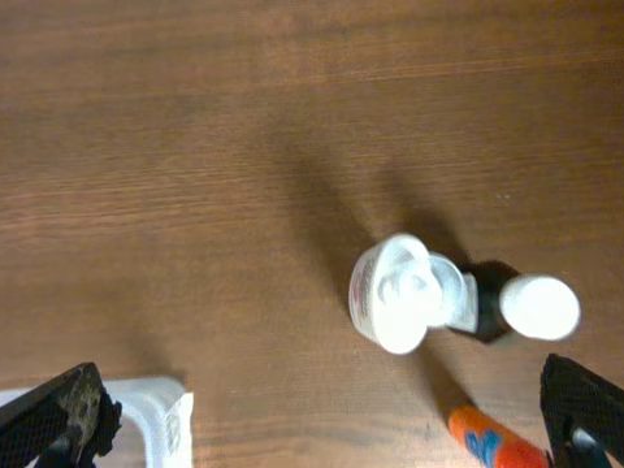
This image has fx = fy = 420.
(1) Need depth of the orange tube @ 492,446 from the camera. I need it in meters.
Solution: Close to 0.25 meters.
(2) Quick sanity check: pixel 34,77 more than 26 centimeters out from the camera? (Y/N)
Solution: Y
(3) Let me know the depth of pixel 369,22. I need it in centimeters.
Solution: The camera is 34 centimeters from pixel 369,22.
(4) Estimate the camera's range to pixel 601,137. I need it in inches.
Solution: That's 13 inches.
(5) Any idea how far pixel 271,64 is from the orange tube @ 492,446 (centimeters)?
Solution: 31 centimeters or so.
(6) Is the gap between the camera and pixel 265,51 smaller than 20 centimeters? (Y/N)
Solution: N
